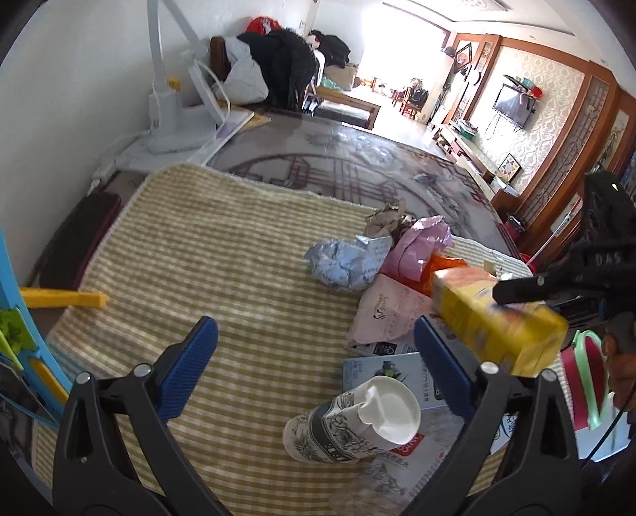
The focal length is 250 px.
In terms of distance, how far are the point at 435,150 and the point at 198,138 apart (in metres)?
3.61

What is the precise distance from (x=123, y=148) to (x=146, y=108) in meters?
0.09

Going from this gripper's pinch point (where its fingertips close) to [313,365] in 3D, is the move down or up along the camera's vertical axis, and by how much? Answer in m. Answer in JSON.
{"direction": "down", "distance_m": 0.069}

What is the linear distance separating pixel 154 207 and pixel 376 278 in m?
0.29

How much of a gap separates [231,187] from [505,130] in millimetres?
3587

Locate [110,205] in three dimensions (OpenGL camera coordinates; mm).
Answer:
(-278, 59, -238)

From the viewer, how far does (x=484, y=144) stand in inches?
105.23

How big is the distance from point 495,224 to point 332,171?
427 millimetres

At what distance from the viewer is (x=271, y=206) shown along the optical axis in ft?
1.06

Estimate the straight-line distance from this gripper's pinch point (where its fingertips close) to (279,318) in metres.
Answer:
0.10

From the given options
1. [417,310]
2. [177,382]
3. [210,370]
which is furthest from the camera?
[417,310]

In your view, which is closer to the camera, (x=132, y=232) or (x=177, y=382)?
(x=177, y=382)

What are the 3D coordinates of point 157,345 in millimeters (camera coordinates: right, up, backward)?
(-143, -86, -173)

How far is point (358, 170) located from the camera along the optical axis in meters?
0.45

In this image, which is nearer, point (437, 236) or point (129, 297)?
point (129, 297)

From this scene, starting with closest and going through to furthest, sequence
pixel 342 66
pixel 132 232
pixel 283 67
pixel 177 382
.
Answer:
1. pixel 177 382
2. pixel 132 232
3. pixel 283 67
4. pixel 342 66

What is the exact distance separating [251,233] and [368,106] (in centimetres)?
194.6

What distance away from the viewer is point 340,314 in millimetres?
243

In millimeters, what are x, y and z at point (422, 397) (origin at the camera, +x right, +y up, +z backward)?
(79, -110, -145)

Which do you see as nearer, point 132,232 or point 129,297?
point 129,297

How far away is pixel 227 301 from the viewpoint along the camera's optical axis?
221 mm

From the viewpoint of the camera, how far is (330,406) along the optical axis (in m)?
0.14

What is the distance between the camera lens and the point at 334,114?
5.658 feet

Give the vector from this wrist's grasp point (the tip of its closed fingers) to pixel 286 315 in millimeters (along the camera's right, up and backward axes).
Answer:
(-28, -29, -98)

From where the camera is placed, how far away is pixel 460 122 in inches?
117.08

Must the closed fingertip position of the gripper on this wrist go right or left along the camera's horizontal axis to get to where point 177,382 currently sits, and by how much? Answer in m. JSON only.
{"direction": "left", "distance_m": 0.047}

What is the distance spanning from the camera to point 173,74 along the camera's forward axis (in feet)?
1.06
